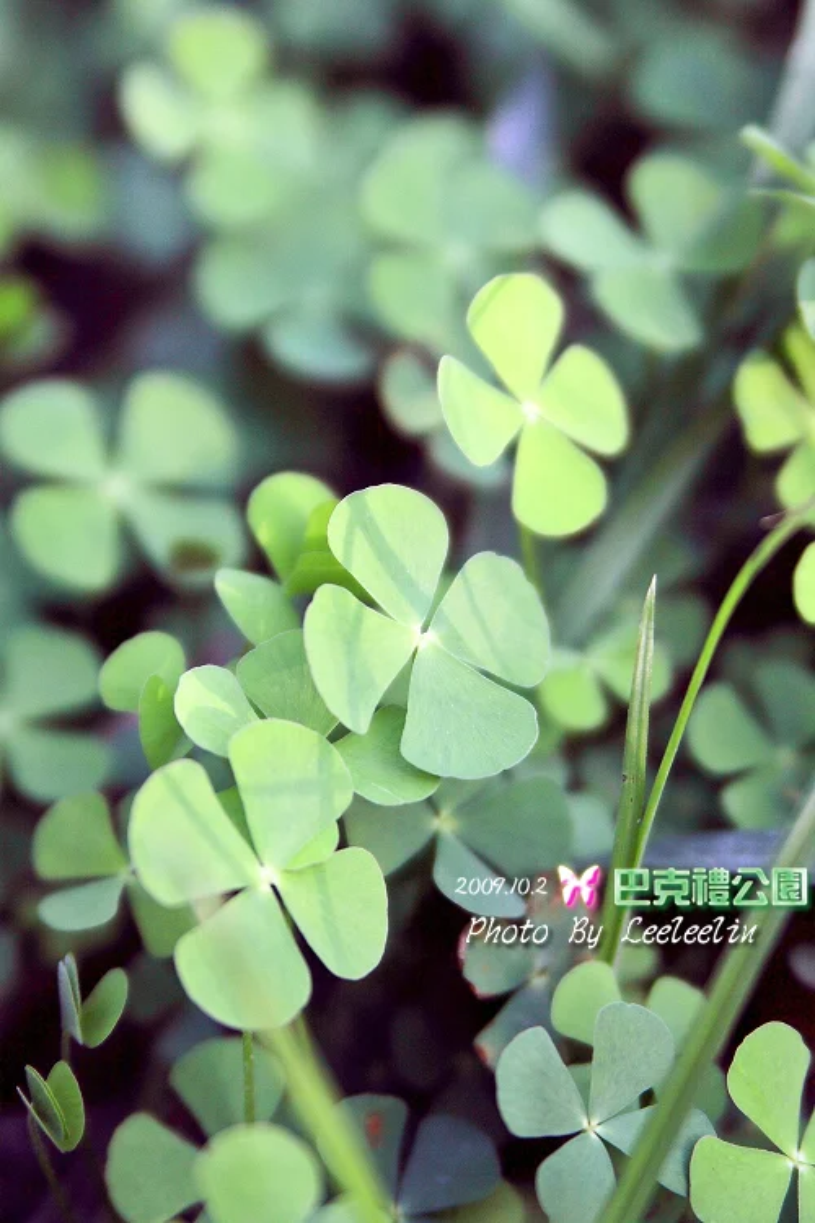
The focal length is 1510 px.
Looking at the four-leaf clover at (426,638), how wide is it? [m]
approx. 0.031 m
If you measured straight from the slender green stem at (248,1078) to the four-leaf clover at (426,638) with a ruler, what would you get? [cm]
approx. 4.6 cm
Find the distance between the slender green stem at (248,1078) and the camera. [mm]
approx. 136 mm
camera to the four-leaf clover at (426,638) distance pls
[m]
approx. 0.154 m
